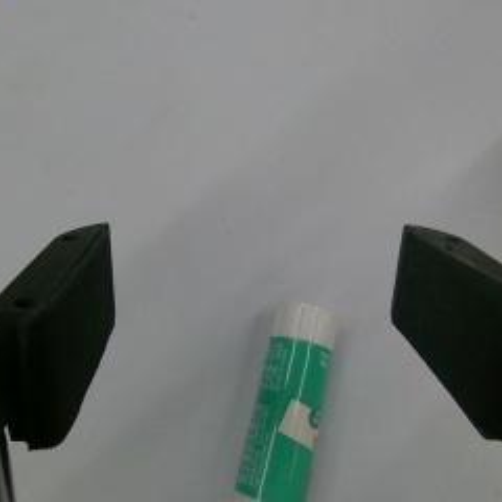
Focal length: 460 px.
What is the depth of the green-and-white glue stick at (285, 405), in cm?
16.5
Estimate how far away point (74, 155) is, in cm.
24.2
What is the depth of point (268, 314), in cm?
20.1
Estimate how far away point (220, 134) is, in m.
0.236
